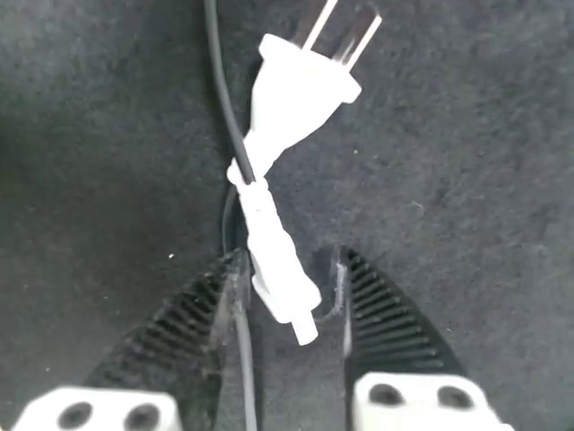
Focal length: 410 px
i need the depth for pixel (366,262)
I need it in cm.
approximately 12.0 centimetres
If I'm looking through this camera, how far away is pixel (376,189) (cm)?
approximately 12.0 centimetres
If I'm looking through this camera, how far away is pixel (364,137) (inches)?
approximately 4.5 inches
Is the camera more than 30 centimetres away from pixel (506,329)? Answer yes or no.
no
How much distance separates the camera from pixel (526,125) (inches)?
approximately 4.4 inches
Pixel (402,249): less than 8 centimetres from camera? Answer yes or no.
no
